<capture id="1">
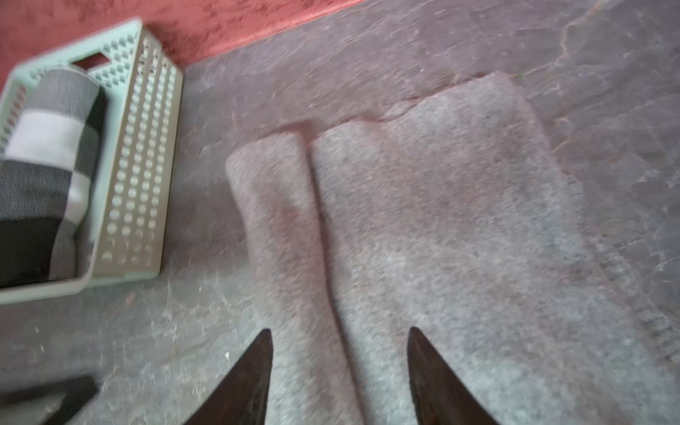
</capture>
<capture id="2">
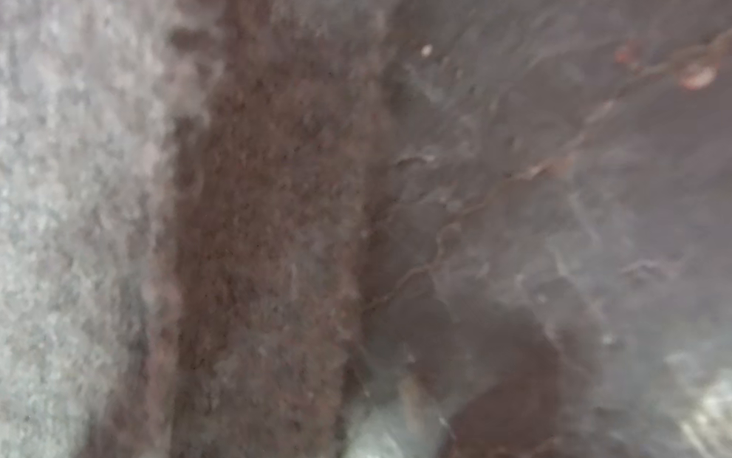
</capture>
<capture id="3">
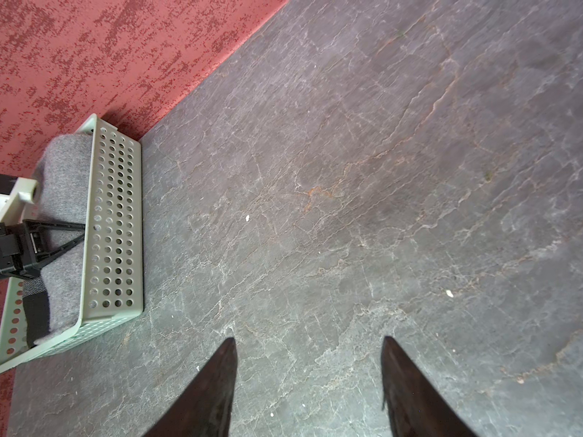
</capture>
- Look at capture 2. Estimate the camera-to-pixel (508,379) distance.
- 0.10 metres.
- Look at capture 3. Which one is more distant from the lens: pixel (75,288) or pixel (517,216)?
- Pixel (75,288).
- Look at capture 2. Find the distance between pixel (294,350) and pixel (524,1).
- 0.07 metres.
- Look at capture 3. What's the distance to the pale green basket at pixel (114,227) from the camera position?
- 0.40 metres.
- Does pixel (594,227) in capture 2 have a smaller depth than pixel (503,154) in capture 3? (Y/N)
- Y.
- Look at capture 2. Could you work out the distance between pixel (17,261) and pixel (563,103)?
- 0.10 metres.
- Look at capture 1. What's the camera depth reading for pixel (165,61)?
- 0.37 metres.
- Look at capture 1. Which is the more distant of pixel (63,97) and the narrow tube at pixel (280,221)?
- Pixel (63,97).
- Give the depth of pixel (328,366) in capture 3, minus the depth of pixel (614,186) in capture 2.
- 0.14 metres.
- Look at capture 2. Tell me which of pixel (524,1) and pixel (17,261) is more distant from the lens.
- Pixel (524,1).
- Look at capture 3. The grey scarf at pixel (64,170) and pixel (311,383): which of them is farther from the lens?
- The grey scarf at pixel (64,170).
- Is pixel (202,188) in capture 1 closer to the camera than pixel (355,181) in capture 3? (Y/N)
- N.
